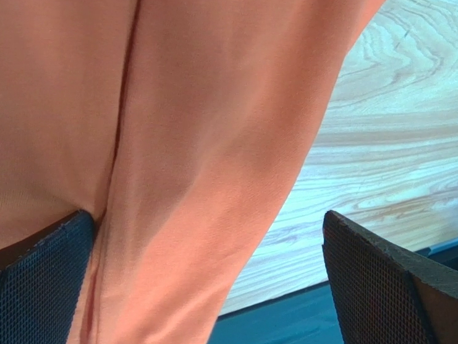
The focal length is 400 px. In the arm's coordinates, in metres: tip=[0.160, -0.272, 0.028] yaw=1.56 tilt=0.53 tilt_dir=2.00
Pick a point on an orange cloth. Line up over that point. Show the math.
Orange cloth: pixel (49, 78)
Spot straight below the gripper: (189, 197)
Offset right in the picture ≈ -0.040 m
Offset up in the picture ≈ 0.056 m
Picture right, in the arm's axes = (cos(yaw), sin(yaw)) = (cos(1.56), sin(1.56)) = (0.011, 1.000)
Picture up, in the arm's axes = (-sin(yaw), cos(yaw)) = (-1.000, 0.011)
Move = offset right × picture right + offset up × picture up = -0.040 × (0.011, 1.000) + 0.056 × (-1.000, 0.011) = (-0.056, -0.039) m
Goal = tip + move = (0.160, -0.272) + (-0.056, -0.039) = (0.104, -0.311) m
Length of the move = √((-0.056)² + (-0.039)²) = 0.068 m
Lined up before moving (within 0.02 m)? 0.068 ≥ 0.02, so no
